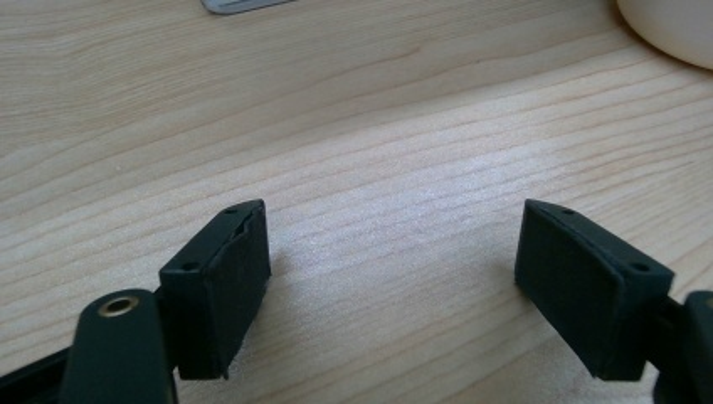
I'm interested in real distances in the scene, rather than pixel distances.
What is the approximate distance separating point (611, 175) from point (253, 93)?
0.13 m

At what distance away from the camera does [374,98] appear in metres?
0.14

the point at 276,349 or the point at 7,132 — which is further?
the point at 7,132

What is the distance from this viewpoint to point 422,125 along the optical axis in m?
0.13

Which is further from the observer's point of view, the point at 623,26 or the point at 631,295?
the point at 623,26

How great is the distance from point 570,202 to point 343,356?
3.33 inches

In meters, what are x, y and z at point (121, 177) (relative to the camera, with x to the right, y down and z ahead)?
(-0.079, -0.008, 0.122)

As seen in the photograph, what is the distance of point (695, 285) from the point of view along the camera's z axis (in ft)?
0.33

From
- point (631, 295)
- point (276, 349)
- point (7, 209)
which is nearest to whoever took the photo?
point (631, 295)

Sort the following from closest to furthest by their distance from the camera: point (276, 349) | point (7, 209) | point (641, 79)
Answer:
point (276, 349) < point (7, 209) < point (641, 79)

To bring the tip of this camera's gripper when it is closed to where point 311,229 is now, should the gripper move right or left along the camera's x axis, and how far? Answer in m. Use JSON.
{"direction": "left", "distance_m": 0.023}

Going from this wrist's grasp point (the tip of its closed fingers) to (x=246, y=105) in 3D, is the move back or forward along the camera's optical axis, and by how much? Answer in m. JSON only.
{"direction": "forward", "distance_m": 0.024}

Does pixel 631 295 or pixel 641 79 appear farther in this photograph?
pixel 641 79

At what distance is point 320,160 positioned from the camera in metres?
0.12

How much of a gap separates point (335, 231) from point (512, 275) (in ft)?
0.17

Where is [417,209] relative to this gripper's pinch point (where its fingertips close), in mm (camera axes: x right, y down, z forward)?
(10, -5, 2)

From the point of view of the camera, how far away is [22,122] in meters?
0.13

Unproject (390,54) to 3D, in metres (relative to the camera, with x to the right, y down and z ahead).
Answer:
(0.014, -0.061, 0.150)

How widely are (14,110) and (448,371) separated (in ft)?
0.58

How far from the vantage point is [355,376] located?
92 millimetres

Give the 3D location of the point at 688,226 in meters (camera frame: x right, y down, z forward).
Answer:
(0.102, 0.007, 0.112)

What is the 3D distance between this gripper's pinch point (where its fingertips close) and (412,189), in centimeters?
1.5

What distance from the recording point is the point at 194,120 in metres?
0.13

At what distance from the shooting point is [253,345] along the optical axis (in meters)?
0.10

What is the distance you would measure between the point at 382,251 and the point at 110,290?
7.9cm

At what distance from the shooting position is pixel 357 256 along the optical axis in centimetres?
10.8

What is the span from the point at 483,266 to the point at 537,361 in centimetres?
2.7
